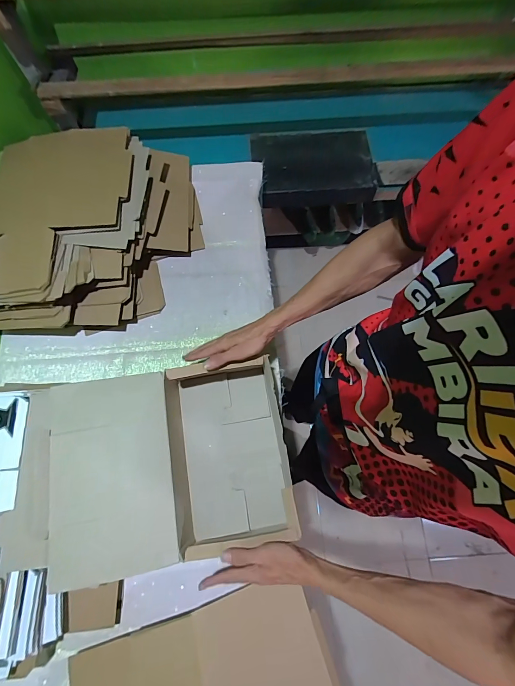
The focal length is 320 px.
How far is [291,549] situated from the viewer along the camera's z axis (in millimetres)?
475

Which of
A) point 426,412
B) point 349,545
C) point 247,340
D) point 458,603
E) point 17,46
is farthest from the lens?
point 349,545

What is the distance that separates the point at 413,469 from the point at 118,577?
1.518 ft

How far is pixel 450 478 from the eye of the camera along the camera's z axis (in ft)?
0.945

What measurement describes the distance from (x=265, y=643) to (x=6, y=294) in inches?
36.62

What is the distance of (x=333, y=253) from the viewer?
1680mm

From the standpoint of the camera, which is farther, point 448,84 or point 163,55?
point 448,84

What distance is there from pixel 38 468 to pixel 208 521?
12.26 inches

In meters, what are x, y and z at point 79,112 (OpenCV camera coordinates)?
(-0.608, -0.788, 1.082)

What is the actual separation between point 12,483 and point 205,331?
0.439 metres

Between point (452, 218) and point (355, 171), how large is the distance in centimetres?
87.9

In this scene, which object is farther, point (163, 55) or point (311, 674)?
point (163, 55)

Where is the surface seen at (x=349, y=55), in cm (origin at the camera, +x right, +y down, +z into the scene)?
(29.6, -93.2, 102.4)

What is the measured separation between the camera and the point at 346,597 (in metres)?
0.413

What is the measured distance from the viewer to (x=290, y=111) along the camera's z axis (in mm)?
1139

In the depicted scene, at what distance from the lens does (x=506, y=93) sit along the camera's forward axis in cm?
25.0

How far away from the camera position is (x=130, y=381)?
58.2 cm

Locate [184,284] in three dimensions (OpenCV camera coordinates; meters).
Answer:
(-0.180, -0.144, 0.780)

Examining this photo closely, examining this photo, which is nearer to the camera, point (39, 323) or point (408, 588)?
point (408, 588)

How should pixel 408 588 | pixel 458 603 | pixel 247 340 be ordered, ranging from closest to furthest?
pixel 458 603 < pixel 408 588 < pixel 247 340

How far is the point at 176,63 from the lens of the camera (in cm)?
94.2

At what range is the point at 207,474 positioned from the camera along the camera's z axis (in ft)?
2.069

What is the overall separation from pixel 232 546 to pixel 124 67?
1269 mm
